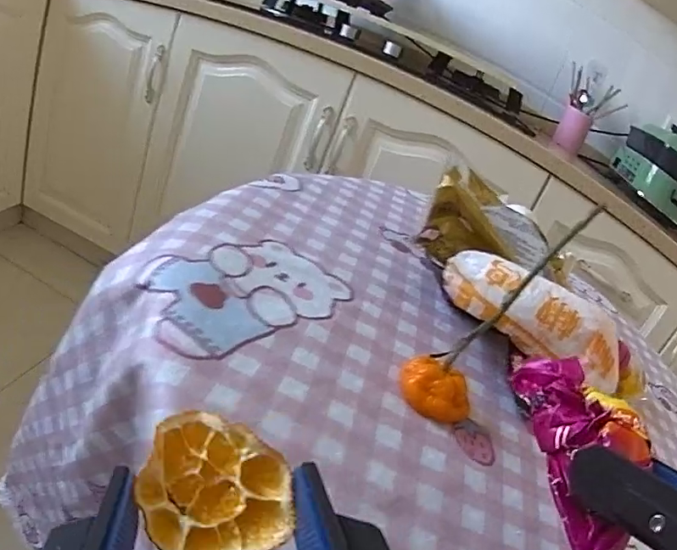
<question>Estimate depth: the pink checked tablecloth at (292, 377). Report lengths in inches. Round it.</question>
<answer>around 9 in</answer>
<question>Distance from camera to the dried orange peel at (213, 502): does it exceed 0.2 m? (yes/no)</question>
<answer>no</answer>
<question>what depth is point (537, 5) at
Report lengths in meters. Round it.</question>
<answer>around 1.29 m</answer>
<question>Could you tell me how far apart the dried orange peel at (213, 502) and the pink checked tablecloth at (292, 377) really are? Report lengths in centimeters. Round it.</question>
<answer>around 13 cm</answer>
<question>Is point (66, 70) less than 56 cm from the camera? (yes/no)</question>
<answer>no</answer>
